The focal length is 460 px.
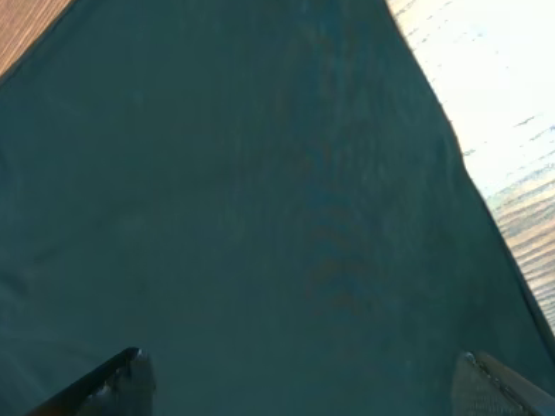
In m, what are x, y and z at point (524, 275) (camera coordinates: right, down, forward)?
(0.124, 0.034, 0.224)

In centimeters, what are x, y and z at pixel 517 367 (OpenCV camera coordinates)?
(12.5, 8.3, 23.1)

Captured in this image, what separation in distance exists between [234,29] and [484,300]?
22.0 cm

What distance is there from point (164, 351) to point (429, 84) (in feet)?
0.905

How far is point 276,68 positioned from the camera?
281 millimetres

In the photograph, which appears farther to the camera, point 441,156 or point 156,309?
point 156,309

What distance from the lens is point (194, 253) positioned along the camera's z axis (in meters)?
0.336

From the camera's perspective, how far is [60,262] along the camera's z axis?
16.47 inches

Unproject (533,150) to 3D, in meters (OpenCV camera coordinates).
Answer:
(0.124, -0.028, 0.214)

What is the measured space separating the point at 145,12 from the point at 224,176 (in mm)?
132

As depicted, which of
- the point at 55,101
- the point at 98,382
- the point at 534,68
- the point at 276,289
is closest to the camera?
the point at 98,382

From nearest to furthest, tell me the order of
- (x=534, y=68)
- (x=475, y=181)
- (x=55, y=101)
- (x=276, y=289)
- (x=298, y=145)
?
(x=534, y=68), (x=475, y=181), (x=298, y=145), (x=276, y=289), (x=55, y=101)

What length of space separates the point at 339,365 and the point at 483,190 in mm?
139

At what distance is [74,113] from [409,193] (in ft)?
0.924

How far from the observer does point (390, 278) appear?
26.1cm

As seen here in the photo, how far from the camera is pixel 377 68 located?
0.249 meters

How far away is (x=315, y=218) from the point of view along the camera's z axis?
280 mm

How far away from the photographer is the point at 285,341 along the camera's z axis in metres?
0.304

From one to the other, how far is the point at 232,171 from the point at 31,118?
219mm

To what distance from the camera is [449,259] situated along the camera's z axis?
242 mm

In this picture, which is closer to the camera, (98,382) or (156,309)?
(98,382)

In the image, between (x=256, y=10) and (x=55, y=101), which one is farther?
(x=55, y=101)

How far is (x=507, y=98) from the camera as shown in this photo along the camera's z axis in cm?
21.7
